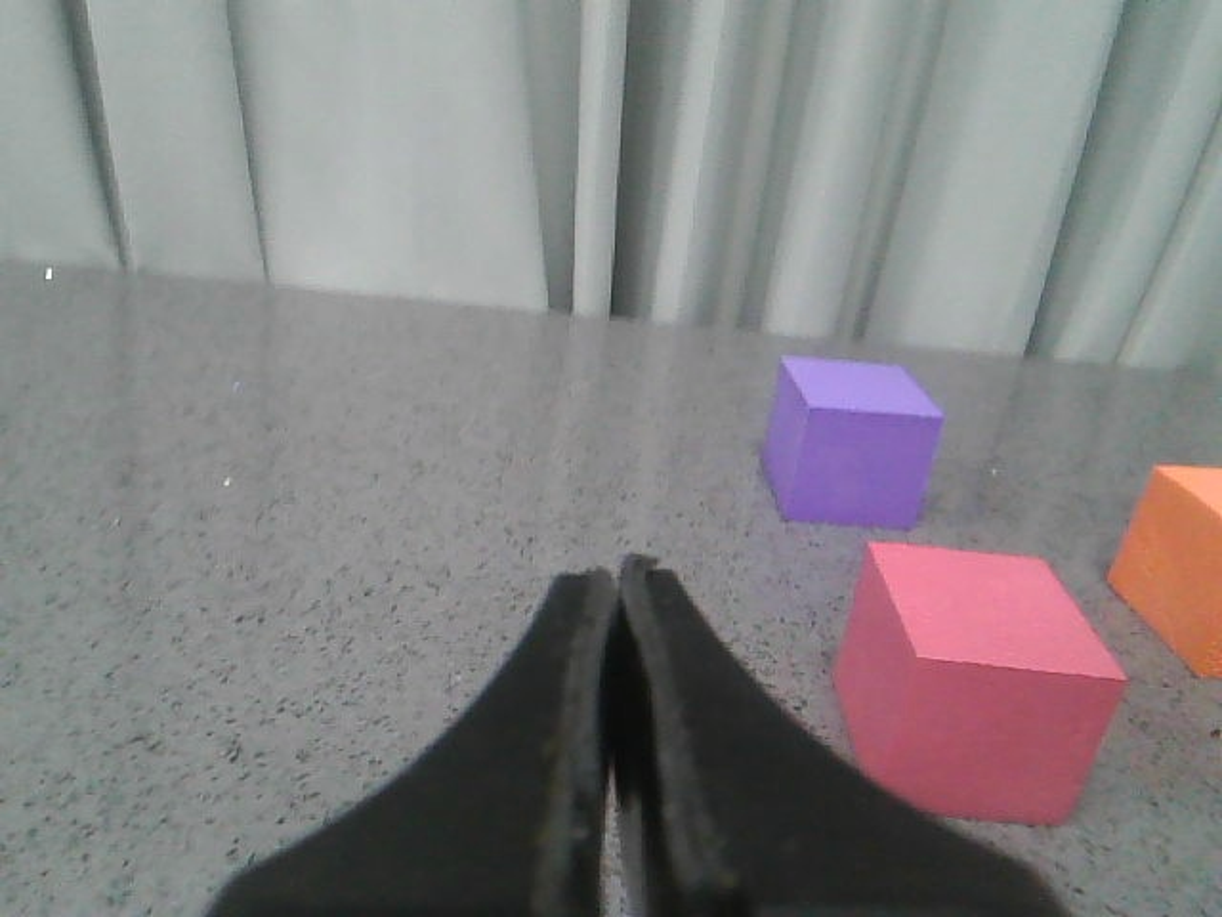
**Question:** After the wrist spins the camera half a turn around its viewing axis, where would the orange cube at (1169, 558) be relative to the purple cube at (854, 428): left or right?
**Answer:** left

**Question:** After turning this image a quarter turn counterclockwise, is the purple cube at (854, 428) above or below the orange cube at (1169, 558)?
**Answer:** below

